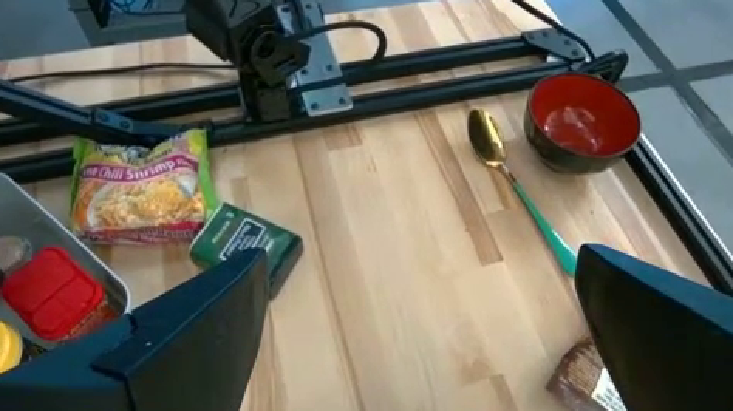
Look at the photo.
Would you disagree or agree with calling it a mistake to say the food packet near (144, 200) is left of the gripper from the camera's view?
disagree
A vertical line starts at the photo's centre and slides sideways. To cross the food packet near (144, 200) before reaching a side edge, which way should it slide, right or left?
left
